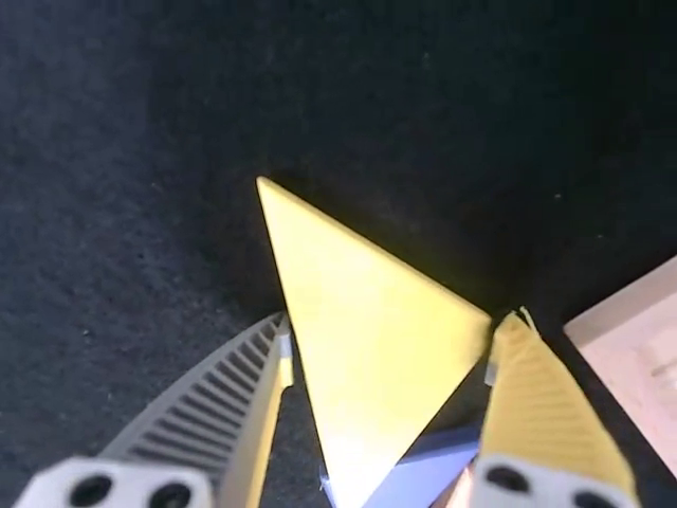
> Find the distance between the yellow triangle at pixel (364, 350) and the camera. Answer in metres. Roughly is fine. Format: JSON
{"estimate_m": 0.12}
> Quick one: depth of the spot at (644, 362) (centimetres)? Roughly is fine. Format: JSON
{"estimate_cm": 12}
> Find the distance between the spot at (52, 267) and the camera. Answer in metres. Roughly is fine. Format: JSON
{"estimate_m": 0.11}
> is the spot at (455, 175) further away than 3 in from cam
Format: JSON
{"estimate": true}
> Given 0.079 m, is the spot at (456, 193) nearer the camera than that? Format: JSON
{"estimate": false}
